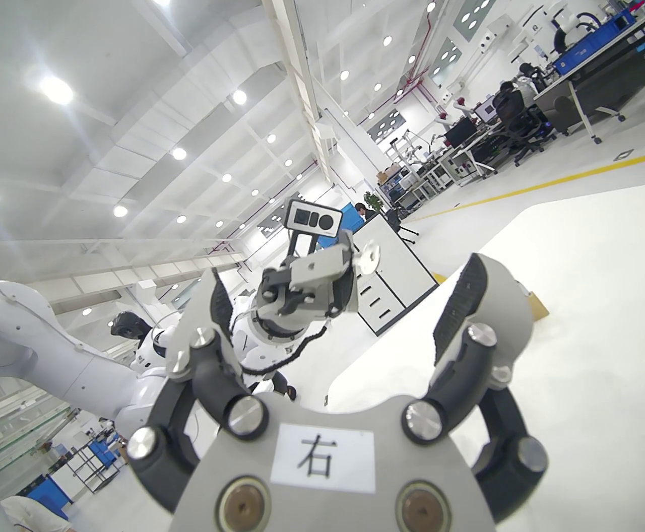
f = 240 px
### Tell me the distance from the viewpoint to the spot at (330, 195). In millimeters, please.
6224 mm.

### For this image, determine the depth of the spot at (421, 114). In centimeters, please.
591.4 cm.

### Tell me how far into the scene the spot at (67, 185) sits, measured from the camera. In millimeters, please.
2769 mm.

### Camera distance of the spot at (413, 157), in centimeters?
561.8 cm.

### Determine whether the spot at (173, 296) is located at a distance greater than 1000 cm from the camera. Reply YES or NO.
NO.

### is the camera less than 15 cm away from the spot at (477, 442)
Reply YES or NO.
NO.

